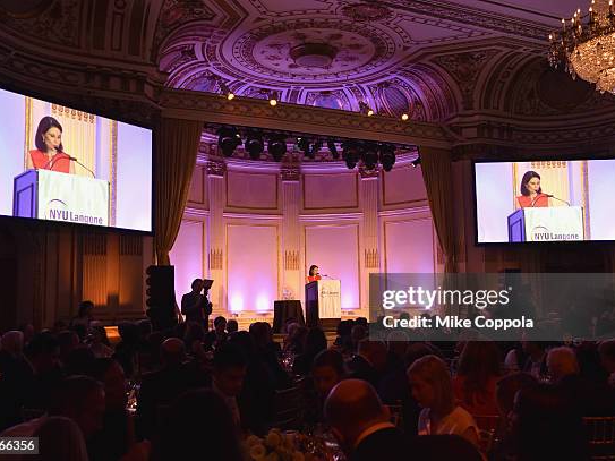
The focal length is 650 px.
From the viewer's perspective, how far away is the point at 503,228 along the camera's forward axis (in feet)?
42.3

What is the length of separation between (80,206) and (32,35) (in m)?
2.42

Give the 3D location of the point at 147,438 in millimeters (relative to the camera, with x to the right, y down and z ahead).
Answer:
(-858, 1120, 3507)

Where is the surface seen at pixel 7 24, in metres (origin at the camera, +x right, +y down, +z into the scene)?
(-3.86, -2.65, 8.39)

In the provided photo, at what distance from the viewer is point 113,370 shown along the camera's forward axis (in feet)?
11.1

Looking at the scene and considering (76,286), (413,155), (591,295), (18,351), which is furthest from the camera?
(413,155)

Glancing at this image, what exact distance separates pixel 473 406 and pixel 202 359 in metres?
2.62

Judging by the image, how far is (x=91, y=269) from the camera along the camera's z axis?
9.17m

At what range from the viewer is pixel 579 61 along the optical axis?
7382mm

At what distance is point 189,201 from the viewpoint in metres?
14.7

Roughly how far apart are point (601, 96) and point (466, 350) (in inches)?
430

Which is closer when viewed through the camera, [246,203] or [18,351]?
[18,351]

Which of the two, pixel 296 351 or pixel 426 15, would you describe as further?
pixel 426 15

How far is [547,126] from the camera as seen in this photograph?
1366 cm

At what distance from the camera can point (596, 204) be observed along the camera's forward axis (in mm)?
12669

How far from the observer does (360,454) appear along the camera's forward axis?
6.28 feet

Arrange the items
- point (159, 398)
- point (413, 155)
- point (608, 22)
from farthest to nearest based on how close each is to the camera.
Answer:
1. point (413, 155)
2. point (608, 22)
3. point (159, 398)

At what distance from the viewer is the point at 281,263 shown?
15999mm

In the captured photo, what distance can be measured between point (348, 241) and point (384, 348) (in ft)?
36.3

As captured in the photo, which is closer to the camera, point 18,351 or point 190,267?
point 18,351

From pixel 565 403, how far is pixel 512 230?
1121 cm

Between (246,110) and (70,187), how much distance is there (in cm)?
400

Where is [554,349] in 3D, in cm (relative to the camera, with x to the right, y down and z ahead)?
(170, 82, 449)
